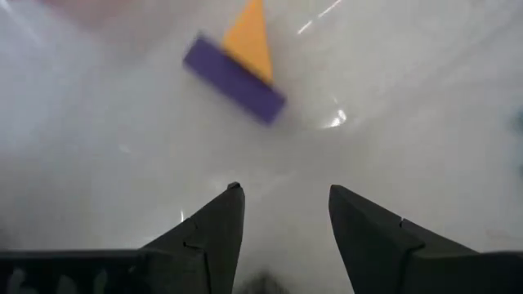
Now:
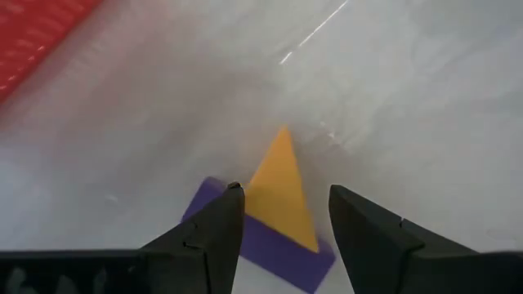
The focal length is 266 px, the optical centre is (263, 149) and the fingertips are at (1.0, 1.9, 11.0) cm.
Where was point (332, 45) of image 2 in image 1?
out of view
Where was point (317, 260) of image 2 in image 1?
[271, 97]
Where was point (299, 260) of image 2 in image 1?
[259, 95]
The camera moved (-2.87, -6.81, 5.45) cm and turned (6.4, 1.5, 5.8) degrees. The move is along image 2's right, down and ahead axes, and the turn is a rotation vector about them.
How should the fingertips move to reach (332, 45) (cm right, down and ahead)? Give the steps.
Same point in image 1: out of view, so can't triangulate
Depth ≈ 14.0 cm
Right of the camera = (x - centre x) × depth / focal length = (332 - 263) × 14.0 / 266 = 3.6 cm
Down from the camera = (y - centre y) × depth / focal length = (45 - 149) × 14.0 / 266 = -5.5 cm
Offset = (right, down, depth) - fingertips = (3.6, -5.5, 14.0) - (1.0, 1.9, 11.0) = (2.6, -7.4, 3.0) cm
Between the fingers? no
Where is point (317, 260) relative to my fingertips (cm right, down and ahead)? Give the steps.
Same point in image 1: (271, 97)
Lens distortion: small
Without the rotation = (271, 97) rotated by (-6.4, -1.5, -5.8) degrees = (260, 127)
Shift in y = 127 - 260 = -133 px
Pixels from centre = 127 - 149 = -22 px
Depth = (focal length × move down - pixels from centre × move ahead) / shift = (266 × (-6.81) - (-22) × 5.45) / (-133) = (-1811.46 - (-119.9)) / (-133) = -1691.56 / (-133) = 12.7 cm
Right of the camera = (x - centre x) × depth / focal length = (317 - 263) × 12.7 / 266 = 2.6 cm
Down from the camera = (y - centre y) × depth / focal length = (260 - 149) × 12.7 / 266 = 5.3 cm
Offset = (right, down, depth) - fingertips = (2.6, 5.3, 12.7) - (1.0, 1.9, 11.0) = (1.6, 3.4, 1.7) cm
Between the fingers? no
